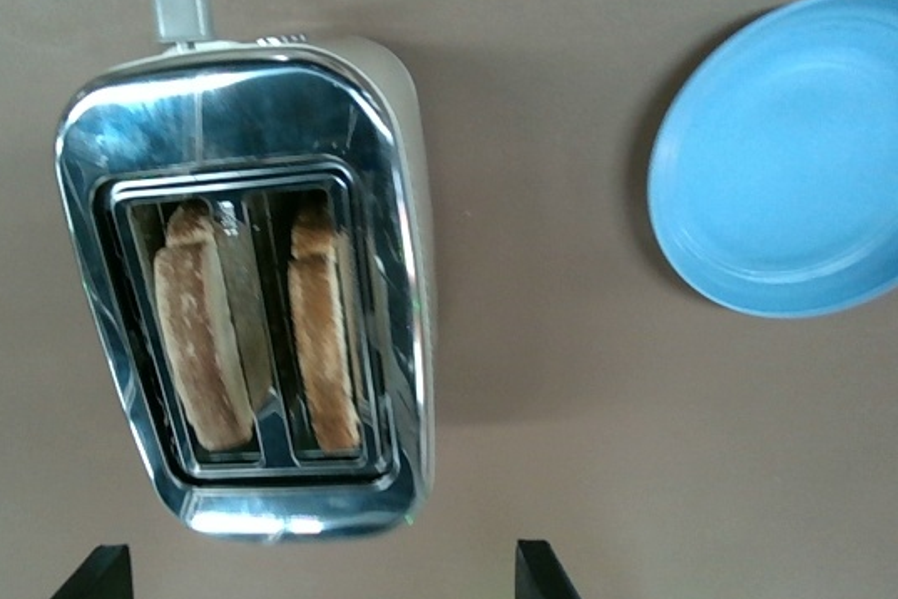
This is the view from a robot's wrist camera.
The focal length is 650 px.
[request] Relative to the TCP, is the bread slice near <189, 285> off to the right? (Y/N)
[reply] N
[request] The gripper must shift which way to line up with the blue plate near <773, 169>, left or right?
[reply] Confirmed: right.
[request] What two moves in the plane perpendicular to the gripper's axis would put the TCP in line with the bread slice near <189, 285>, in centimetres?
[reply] You'd move 6 centimetres left and 6 centimetres up.
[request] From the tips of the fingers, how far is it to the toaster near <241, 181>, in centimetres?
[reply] It's 16 centimetres.
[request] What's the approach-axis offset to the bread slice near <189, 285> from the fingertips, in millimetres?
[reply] About 92 millimetres along the axis.
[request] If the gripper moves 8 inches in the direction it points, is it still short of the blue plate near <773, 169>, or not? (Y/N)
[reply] Y
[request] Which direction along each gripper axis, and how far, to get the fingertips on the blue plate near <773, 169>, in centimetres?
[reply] You'd move 27 centimetres right, 13 centimetres up and 26 centimetres forward.
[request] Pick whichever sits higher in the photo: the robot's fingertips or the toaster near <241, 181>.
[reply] In the photo, the toaster near <241, 181> appears higher than the robot's fingertips.
